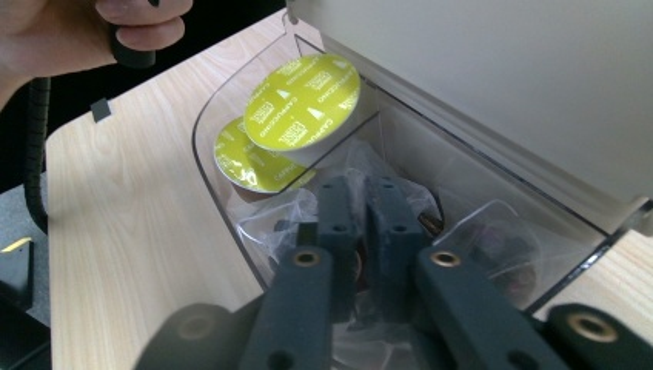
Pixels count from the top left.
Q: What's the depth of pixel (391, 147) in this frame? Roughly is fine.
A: 15 centimetres
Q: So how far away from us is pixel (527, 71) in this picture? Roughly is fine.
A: 8 centimetres
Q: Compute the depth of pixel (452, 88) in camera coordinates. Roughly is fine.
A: 10 centimetres
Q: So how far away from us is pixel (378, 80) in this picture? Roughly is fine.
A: 13 centimetres
